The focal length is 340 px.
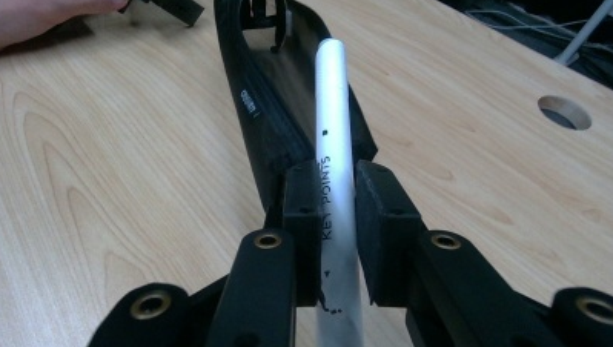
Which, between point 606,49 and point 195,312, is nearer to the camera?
point 195,312

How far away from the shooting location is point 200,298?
6.7 cm

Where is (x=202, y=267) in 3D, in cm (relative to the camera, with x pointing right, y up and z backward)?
(-6.2, -5.6, -19.6)

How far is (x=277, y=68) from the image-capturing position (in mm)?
319

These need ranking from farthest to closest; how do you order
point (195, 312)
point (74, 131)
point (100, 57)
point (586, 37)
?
1. point (586, 37)
2. point (100, 57)
3. point (74, 131)
4. point (195, 312)

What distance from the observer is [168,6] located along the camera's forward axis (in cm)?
31.4

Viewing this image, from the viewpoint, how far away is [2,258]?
0.613 ft

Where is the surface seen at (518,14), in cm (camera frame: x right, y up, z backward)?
(116.7, 87.7, -183.8)

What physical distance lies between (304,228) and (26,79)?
0.322m

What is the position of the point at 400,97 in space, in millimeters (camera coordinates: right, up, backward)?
(88, 72, -315)

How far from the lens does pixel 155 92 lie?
28.4cm

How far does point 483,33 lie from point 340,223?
42.2cm

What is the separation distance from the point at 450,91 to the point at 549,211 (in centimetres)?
14.1

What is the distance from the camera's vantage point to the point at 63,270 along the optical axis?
0.186 metres

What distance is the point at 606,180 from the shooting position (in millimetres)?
277

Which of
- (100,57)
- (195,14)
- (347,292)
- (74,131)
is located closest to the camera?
(347,292)

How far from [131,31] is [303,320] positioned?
0.323 m

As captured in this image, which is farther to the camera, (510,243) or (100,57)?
(100,57)

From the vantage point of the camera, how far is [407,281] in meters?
0.079

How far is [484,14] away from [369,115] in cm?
193.5

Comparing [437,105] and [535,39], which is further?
[535,39]

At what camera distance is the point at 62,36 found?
0.318 m
